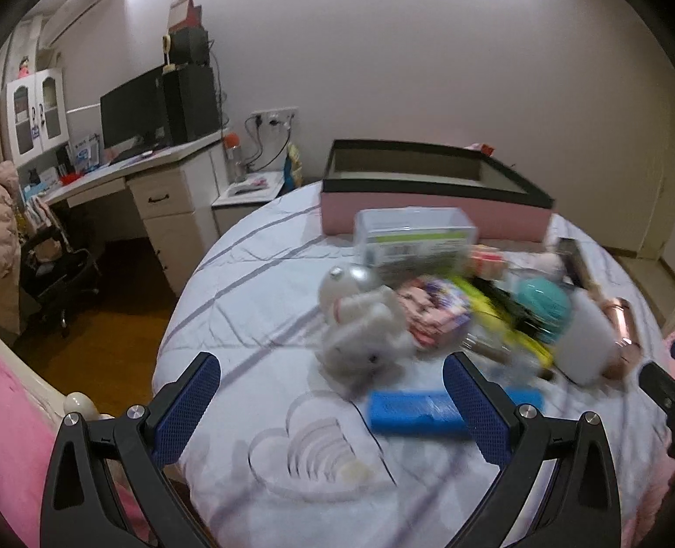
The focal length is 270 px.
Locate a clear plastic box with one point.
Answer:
(412, 238)

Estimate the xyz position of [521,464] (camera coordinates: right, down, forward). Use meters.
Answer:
(0.046, 0.047, 0.042)

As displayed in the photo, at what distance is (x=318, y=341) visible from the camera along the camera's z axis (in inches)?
6.11

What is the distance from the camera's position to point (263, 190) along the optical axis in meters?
1.110

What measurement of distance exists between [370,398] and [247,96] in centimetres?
142.8

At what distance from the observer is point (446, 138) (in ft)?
3.922

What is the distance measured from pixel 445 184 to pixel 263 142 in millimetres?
1247

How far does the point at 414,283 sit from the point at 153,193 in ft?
3.536

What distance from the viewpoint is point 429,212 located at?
194 mm

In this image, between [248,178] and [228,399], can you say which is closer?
[228,399]

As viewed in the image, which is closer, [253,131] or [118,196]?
[253,131]

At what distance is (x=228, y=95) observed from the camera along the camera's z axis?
106.5 centimetres

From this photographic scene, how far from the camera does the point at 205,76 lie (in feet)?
2.853

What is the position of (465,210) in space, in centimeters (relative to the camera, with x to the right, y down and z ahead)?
(13.1, -6.5, 24.7)

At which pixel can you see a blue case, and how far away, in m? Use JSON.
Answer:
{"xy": [418, 412], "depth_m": 0.106}

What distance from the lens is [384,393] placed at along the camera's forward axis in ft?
0.385

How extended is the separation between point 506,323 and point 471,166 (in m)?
0.373

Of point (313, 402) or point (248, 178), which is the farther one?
point (248, 178)

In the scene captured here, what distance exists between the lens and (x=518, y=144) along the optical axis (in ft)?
3.787

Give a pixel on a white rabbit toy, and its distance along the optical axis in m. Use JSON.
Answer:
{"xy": [361, 333], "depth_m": 0.126}
